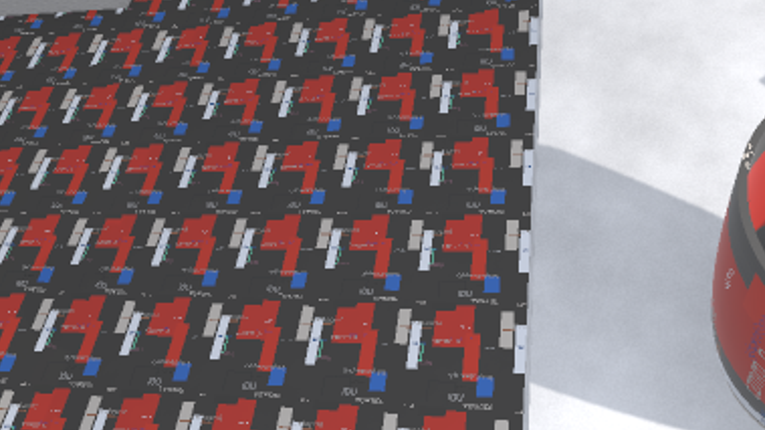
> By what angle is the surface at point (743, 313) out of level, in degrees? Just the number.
89
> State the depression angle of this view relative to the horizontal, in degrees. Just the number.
56
